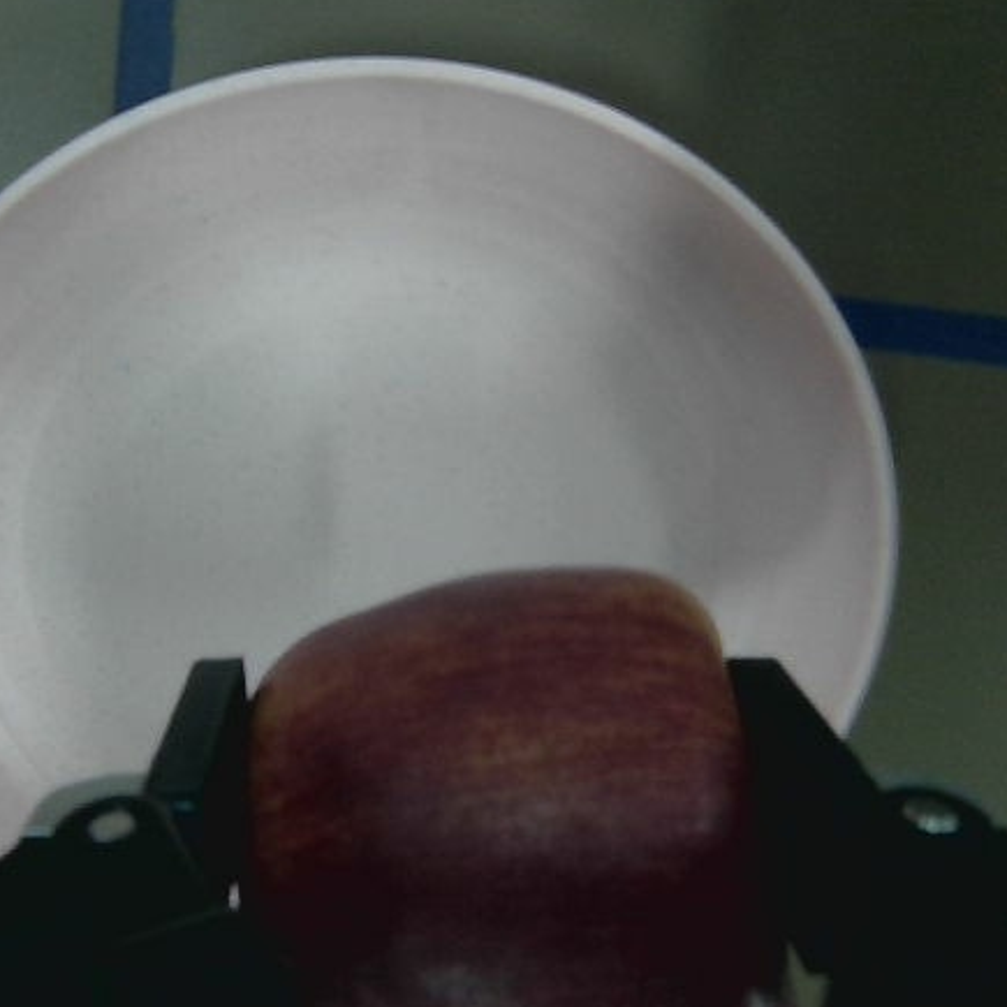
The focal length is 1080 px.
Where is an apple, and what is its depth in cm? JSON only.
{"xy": [498, 832], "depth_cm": 11.9}
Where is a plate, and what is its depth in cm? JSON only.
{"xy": [329, 339], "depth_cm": 19.4}
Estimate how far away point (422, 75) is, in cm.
17.3
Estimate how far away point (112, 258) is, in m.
0.186
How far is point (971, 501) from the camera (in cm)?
20.7
